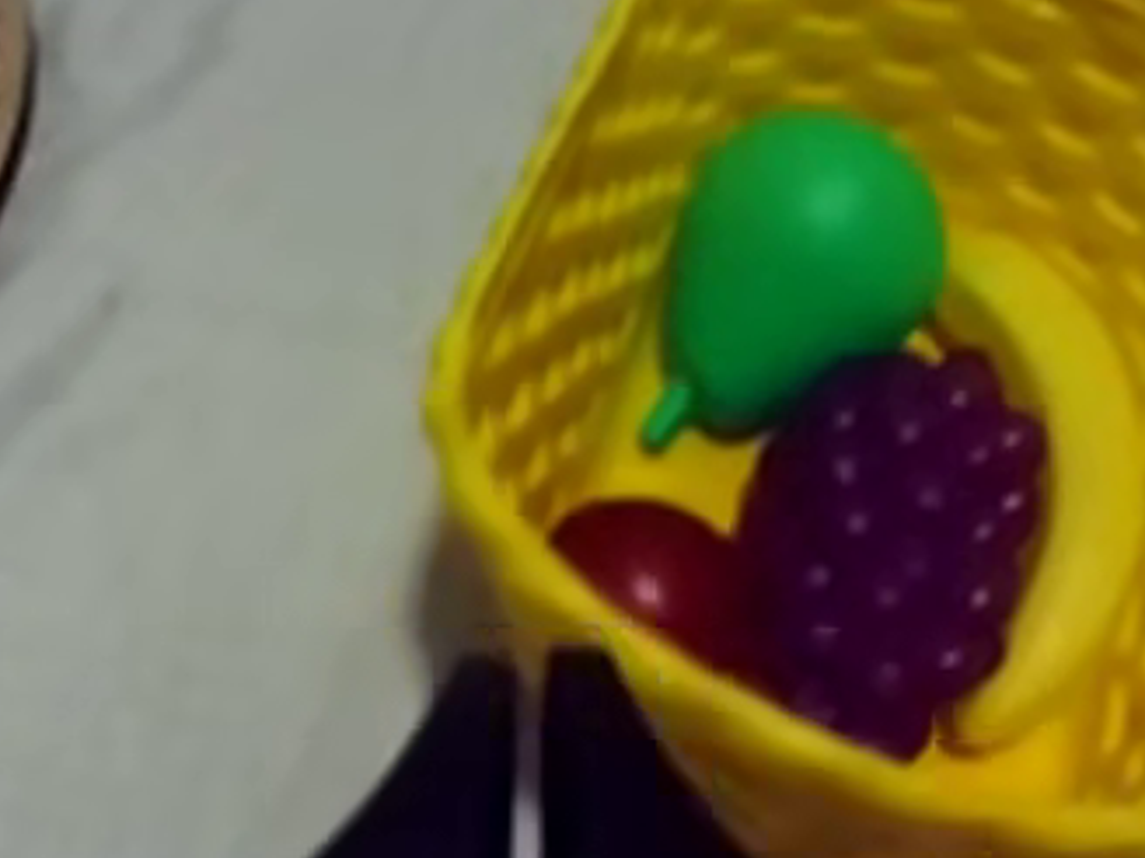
The range from the camera to the banana at <1094, 486> is 30.5 cm.
The range from the camera to the pear at <801, 252> is 29.0 cm.
To fit around the pear at <801, 252>, the fingers should spread 6.1 cm.
